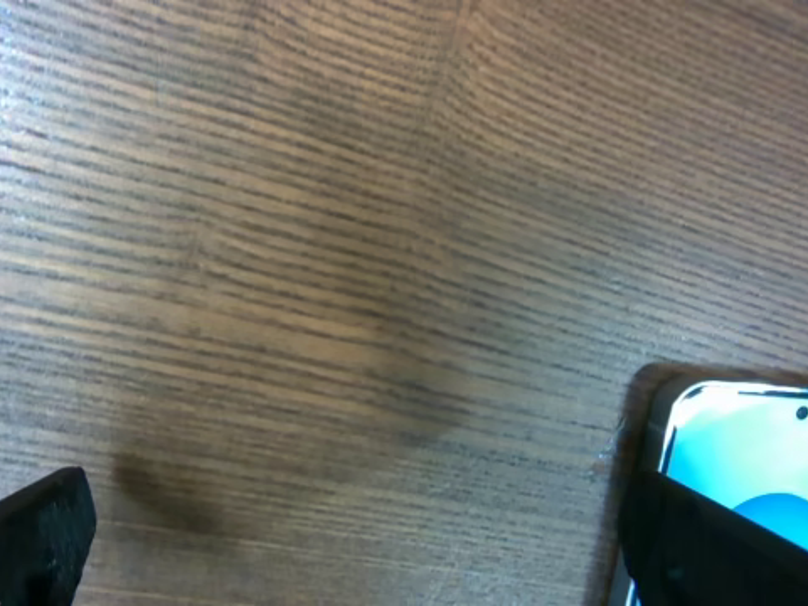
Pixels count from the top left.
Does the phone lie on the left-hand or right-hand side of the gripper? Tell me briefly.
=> Right.
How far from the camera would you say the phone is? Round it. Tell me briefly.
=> The depth is 0.13 m.
